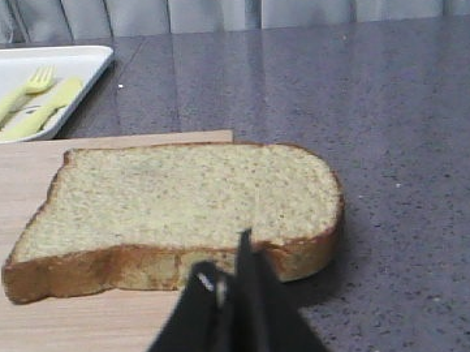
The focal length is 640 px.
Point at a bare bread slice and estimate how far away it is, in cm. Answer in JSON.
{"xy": [129, 215], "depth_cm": 28.6}
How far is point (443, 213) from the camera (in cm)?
33.6
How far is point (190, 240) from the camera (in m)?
0.263
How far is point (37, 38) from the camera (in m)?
0.787
